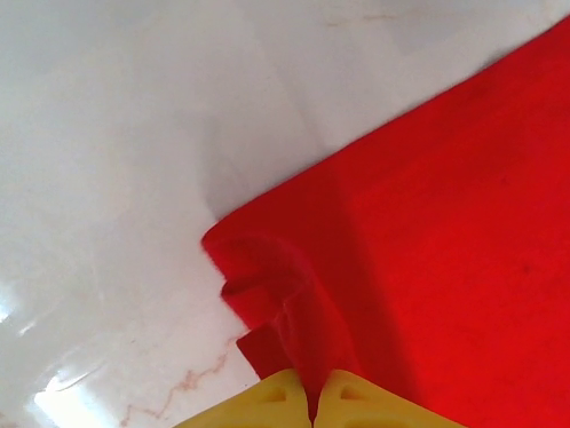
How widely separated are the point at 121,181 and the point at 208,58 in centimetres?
4.6

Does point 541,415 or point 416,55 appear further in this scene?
point 541,415

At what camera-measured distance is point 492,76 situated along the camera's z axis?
163mm

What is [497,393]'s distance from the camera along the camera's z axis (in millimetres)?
182

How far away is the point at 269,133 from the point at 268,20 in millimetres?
35

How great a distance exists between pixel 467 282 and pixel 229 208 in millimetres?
96

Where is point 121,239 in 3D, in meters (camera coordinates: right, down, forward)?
(-0.051, 0.008, 0.142)

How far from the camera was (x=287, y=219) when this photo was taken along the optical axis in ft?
0.504

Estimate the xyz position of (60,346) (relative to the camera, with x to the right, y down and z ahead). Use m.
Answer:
(-0.070, 0.041, 0.142)

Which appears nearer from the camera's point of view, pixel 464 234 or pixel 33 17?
pixel 33 17

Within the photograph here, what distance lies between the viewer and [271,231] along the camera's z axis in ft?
0.500

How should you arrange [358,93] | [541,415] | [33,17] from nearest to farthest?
[33,17], [358,93], [541,415]

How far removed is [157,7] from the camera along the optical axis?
0.444 feet

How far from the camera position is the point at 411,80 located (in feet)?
0.515

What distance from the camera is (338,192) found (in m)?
0.156

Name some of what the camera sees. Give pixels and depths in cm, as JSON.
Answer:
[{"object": "red t-shirt", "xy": [490, 218], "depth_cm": 16.8}]

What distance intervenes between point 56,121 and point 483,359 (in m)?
0.177

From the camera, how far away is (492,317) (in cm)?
17.6
